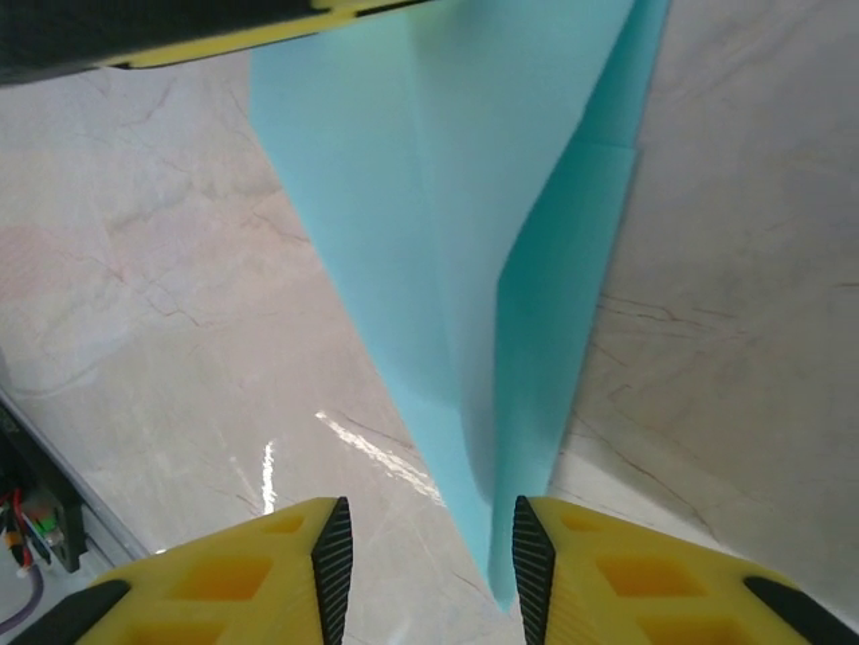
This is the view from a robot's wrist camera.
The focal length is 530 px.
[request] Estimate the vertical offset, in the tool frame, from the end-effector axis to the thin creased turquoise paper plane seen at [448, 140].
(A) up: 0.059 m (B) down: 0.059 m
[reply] (A) up: 0.059 m
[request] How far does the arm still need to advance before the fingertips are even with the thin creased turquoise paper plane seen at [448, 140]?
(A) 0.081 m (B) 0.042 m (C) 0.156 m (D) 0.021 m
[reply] (B) 0.042 m
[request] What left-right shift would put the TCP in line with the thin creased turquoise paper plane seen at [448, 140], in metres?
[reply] Right: 0.003 m.
